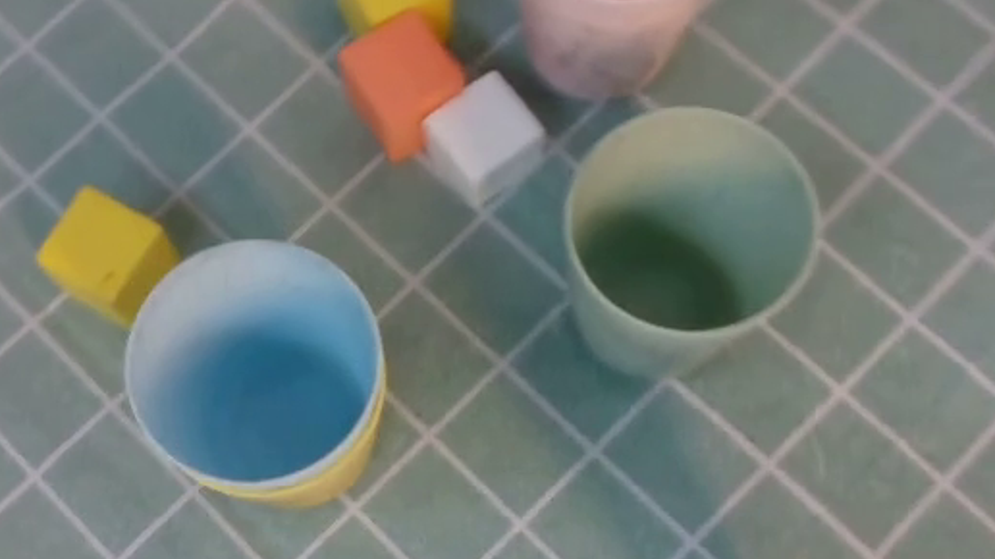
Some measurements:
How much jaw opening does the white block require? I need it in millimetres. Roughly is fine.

I'd say 43 millimeters.

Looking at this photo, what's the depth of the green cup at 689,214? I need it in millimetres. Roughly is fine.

It's 444 millimeters away.

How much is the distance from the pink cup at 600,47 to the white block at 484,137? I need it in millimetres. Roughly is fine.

About 54 millimeters apart.

